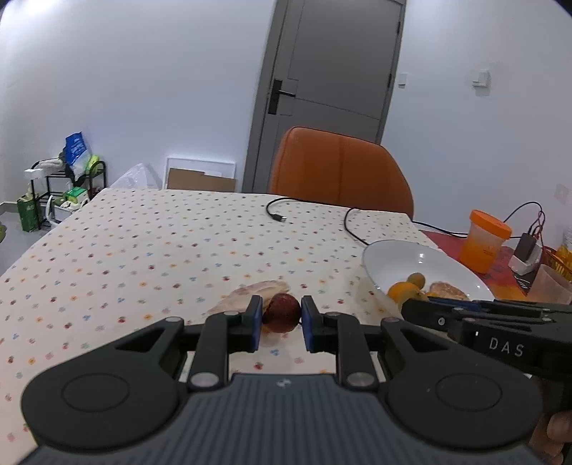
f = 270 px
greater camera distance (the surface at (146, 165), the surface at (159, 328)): The surface at (146, 165)
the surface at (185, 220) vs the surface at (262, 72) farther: The surface at (262, 72)
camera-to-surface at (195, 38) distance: 1.23 m
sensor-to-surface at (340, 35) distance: 1.32 m
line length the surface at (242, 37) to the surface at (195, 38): 0.30 m
